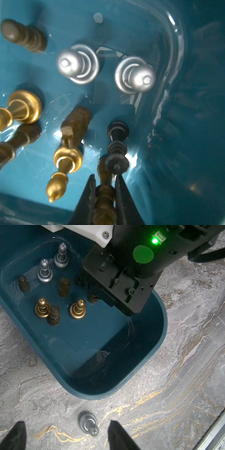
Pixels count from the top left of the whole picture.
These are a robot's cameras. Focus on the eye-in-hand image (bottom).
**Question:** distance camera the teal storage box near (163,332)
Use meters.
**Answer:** Close to 0.223 m.

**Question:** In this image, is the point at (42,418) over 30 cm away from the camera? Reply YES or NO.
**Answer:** NO

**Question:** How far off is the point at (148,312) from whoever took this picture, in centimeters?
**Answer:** The camera is 24.8 cm from the point at (148,312).

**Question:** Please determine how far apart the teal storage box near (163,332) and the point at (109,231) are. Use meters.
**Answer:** It's about 0.129 m.

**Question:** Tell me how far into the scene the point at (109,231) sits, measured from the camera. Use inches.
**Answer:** Around 5.6 in.

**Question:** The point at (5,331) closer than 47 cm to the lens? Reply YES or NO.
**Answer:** YES

